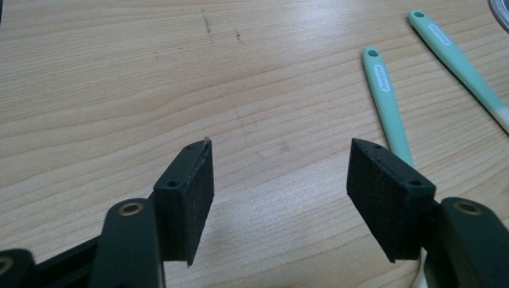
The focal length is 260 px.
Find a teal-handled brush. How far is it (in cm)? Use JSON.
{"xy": [442, 46], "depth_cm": 19.7}
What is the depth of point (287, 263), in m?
0.13
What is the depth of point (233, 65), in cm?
19.0
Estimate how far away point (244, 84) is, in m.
0.18
